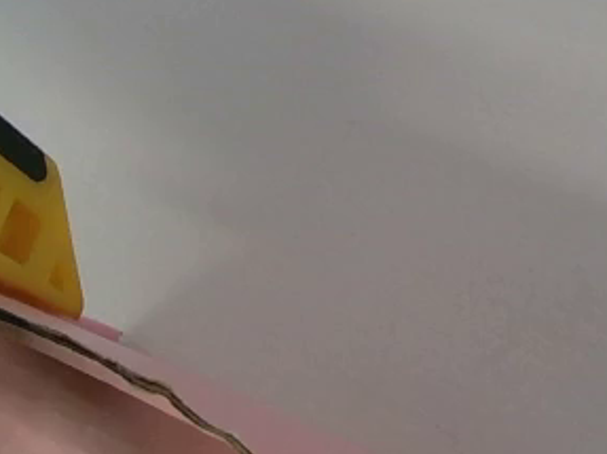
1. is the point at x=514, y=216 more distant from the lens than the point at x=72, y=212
no
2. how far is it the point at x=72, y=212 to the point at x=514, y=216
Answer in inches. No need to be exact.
6 inches
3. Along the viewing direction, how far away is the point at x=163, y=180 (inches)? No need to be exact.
11 inches
